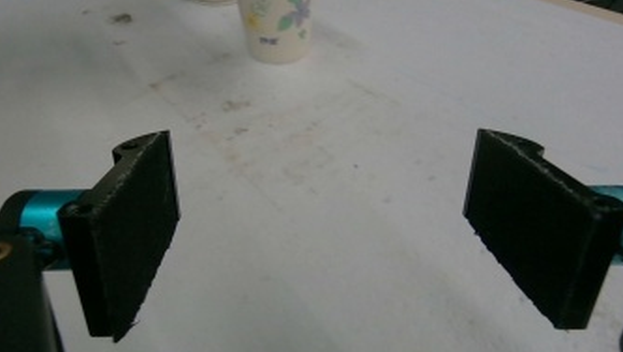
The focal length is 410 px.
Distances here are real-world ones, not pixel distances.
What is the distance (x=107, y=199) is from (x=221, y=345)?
0.12m

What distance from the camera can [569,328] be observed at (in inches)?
3.27

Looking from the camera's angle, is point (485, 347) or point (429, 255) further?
point (429, 255)

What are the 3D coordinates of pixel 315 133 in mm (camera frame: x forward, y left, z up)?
(270, -2, 28)

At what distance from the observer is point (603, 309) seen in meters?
0.18

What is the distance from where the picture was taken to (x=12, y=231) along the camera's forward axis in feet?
0.25

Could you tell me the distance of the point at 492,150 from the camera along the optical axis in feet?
0.34

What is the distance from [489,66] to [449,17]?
89 millimetres

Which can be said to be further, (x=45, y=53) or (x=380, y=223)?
(x=45, y=53)

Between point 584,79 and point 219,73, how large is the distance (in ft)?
0.91

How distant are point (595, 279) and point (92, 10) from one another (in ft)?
1.60

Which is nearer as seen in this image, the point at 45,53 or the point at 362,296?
the point at 362,296

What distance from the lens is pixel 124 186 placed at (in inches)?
3.21

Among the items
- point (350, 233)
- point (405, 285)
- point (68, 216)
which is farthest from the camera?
point (350, 233)

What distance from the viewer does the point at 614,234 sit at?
0.247 feet

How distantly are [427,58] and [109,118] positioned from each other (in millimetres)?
251

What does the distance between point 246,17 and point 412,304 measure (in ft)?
0.80

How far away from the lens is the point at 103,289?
0.235 feet

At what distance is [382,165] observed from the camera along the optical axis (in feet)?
0.81

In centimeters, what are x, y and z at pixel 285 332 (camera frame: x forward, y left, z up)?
(17.6, 1.2, -6.8)

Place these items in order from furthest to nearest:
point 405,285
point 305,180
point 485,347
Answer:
point 305,180 > point 405,285 > point 485,347

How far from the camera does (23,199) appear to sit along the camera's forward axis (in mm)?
82

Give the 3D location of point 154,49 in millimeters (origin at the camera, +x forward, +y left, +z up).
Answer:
(356, 141, 113)
